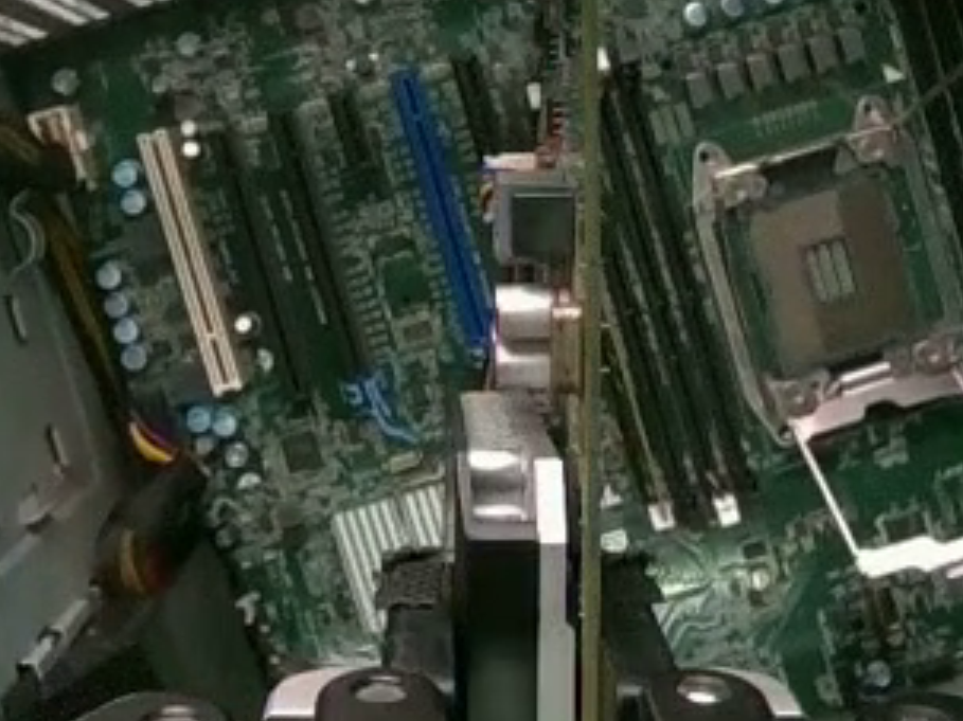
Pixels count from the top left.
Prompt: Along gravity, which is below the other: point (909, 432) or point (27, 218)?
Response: point (909, 432)

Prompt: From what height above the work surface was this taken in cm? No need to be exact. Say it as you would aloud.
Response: forty-one centimetres

